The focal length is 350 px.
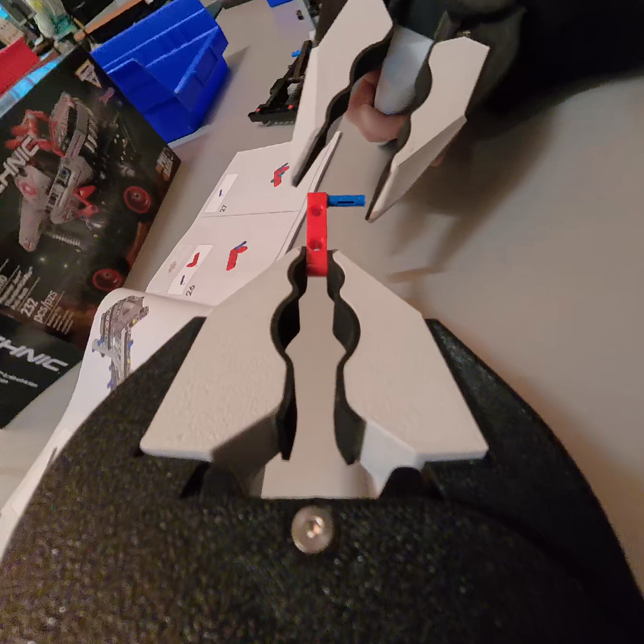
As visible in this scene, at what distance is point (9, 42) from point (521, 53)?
6253 millimetres

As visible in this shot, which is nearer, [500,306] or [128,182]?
[500,306]

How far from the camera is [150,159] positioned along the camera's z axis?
0.37 metres

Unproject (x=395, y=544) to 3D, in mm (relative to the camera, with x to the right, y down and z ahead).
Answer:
(10, 30, 52)

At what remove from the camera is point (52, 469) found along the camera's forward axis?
6.3 centimetres

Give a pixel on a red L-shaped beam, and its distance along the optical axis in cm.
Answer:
(317, 229), 13.2 cm

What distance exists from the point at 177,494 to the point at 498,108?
0.985 feet

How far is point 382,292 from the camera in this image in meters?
0.11

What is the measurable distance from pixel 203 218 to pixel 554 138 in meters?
0.28

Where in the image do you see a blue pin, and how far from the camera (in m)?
(346,200), 0.140 m

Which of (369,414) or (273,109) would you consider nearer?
(369,414)

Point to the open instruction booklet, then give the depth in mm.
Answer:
(255,206), 300 mm

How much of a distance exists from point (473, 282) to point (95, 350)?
0.26 meters

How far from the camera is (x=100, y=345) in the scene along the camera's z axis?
255mm

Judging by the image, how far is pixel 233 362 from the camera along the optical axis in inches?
3.30

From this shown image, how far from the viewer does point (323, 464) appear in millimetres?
174

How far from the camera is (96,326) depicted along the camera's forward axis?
261 mm

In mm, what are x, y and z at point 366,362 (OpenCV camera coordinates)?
(11, 9, 84)

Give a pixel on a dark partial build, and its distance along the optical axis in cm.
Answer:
(282, 89), 35.8 cm

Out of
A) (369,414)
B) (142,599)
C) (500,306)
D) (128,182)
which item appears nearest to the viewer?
(142,599)

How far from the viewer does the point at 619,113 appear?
199 millimetres
